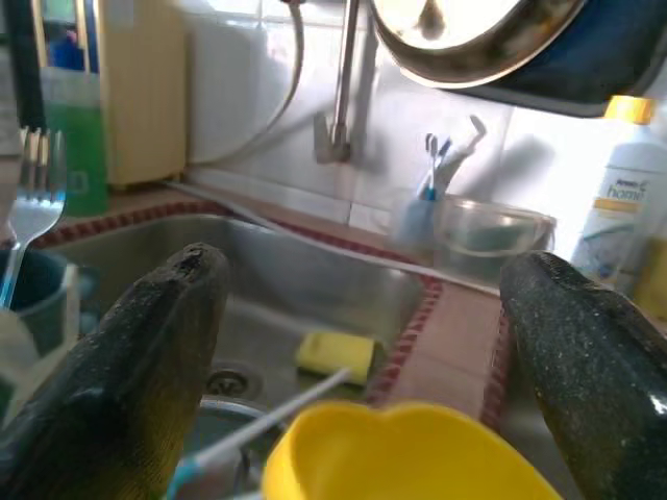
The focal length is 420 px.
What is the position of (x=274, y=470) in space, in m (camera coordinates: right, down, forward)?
(-0.016, 0.061, 0.113)

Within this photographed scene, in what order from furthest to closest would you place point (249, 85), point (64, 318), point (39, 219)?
point (249, 85), point (39, 219), point (64, 318)

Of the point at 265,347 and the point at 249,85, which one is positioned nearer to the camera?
the point at 265,347

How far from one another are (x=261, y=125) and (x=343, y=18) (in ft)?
0.661

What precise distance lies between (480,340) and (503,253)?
0.378ft

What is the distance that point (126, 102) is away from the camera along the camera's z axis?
57.5cm

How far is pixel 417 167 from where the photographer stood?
1.896 feet

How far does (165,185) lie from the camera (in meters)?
0.691

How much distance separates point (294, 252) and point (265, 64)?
292mm

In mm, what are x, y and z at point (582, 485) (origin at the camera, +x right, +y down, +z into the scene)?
(43, 42, 72)

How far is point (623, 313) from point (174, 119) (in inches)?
27.70

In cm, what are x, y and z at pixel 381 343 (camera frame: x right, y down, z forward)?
(6.6, 13.1, 55.8)

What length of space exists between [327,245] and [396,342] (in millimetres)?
223

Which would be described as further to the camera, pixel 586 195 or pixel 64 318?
pixel 586 195

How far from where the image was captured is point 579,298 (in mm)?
73

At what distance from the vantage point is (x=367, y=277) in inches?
21.64

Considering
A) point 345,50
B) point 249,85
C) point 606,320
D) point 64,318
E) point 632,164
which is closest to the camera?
point 606,320

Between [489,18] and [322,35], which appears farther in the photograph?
[322,35]

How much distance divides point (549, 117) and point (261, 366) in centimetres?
47.3

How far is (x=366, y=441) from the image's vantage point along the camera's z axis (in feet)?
0.469

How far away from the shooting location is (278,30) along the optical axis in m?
0.613

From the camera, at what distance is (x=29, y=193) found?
225mm

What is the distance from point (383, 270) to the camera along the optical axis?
53.5 cm
